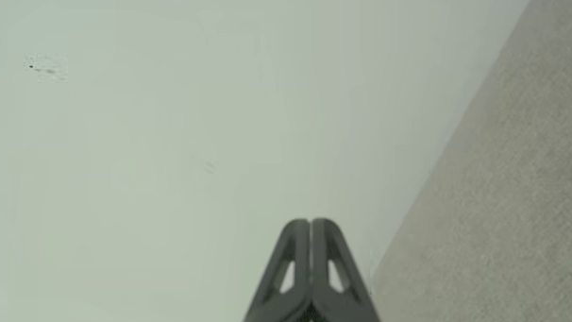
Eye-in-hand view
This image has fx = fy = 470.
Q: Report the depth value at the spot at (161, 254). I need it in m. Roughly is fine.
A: 0.83 m
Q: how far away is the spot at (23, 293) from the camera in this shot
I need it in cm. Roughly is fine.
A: 91 cm
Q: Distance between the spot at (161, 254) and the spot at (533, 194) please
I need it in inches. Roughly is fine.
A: 27 in
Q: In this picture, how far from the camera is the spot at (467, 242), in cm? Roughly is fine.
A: 33 cm
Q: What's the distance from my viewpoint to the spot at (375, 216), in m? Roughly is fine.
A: 0.72 m
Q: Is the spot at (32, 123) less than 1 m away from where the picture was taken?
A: yes
